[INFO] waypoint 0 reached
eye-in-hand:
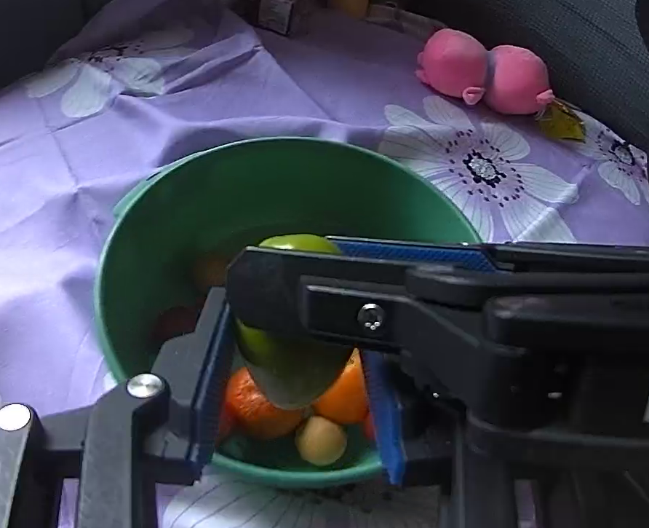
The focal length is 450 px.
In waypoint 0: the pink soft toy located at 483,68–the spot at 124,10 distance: 18.0 in.
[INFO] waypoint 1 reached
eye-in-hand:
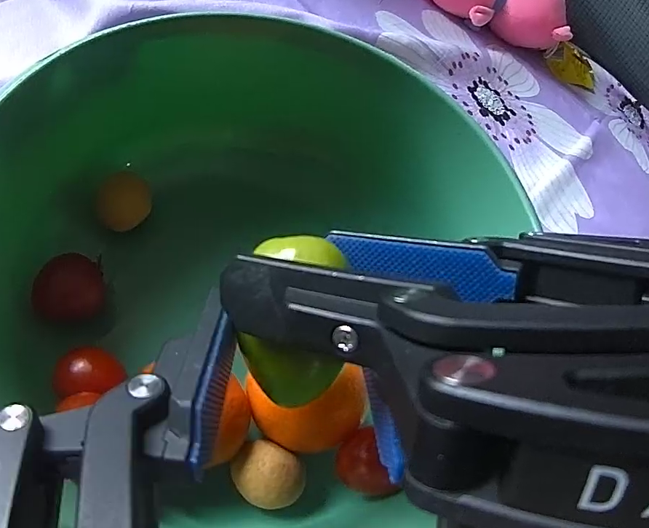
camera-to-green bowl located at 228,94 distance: 7.3 in.
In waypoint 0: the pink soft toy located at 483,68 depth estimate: 19.0 in.
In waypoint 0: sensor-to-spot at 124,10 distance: 17.8 in.
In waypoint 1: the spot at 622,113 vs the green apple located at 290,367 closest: The green apple located at 290,367.
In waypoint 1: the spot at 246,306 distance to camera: 3.7 in.
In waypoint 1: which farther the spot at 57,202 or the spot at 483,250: The spot at 57,202.
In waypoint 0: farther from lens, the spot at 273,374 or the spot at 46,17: The spot at 46,17.
